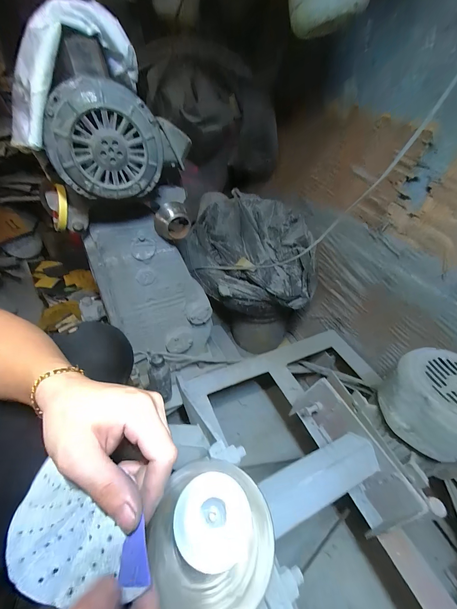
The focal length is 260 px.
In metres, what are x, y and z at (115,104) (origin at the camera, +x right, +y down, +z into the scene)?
(-0.158, -0.281, 0.364)

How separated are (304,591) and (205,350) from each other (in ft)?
2.251

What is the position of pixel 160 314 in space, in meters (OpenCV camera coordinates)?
(-0.185, 0.027, 0.710)

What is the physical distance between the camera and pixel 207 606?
0.243 m

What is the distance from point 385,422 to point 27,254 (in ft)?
4.285

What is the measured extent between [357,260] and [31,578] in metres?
0.905

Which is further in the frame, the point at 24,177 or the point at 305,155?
the point at 305,155

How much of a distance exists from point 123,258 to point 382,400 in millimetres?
627

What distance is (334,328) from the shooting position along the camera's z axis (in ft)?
3.069

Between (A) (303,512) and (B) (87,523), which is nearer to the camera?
(B) (87,523)

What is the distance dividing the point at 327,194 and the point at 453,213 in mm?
400

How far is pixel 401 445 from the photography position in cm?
52.0

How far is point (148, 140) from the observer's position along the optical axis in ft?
1.358

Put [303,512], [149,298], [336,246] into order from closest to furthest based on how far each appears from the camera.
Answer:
[303,512] < [149,298] < [336,246]

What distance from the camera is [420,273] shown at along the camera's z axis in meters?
0.646

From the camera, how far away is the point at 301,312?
102.8 cm

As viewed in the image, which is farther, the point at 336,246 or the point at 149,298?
the point at 336,246

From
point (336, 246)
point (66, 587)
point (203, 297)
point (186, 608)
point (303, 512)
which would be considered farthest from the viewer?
point (336, 246)

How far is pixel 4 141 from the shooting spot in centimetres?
70.7

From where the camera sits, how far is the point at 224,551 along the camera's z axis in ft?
0.662

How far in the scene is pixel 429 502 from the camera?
46.0cm

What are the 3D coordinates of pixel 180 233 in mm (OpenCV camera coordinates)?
(-105, -157, 571)

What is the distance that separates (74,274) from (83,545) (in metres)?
0.901
